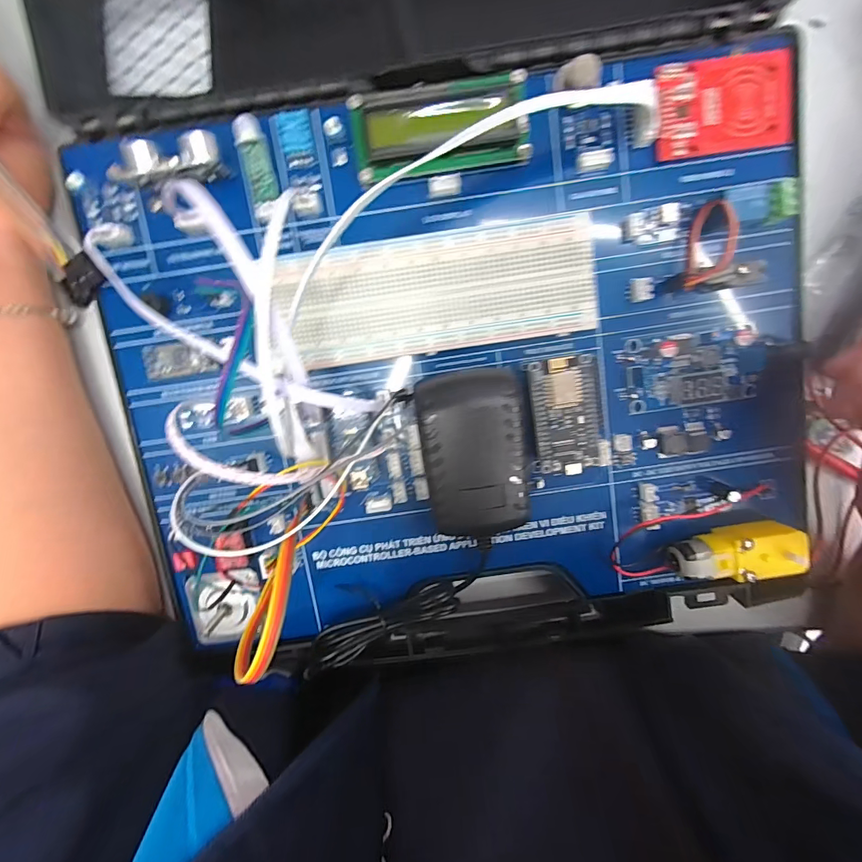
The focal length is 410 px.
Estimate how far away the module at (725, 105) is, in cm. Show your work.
Opposite edges: (658, 114), (794, 96)
Real size ≈ 6.4 cm
Size in the image = √((794 - 658)² + (114 - 96)²) = 137 px
Distance from the camera = focal length × real size / size in the image = 410 × 6.4 / 137 = 19.2 cm
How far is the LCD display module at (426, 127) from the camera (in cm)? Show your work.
Opposite edges: (355, 148), (528, 121)
Real size ≈ 8.1 cm
Size in the image = √((528 - 355)² + (148 - 121)²) = 175 px
Distance from the camera = focal length × real size / size in the image = 410 × 8.1 / 175 = 19.0 cm
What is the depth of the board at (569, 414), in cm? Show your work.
Opposite edges: (560, 356), (576, 474)
Real size ≈ 6.1 cm
Size in the image = √((576 - 560)² + (474 - 356)²) = 119 px
Distance from the camera = focal length × real size / size in the image = 410 × 6.1 / 119 = 21.0 cm
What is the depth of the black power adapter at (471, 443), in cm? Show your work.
Opposite edges: (465, 370), (490, 537)
Real size ≈ 8.3 cm
Size in the image = √((490 - 465)² + (537 - 370)²) = 169 px
Distance from the camera = focal length × real size / size in the image = 410 × 8.3 / 169 = 20.1 cm
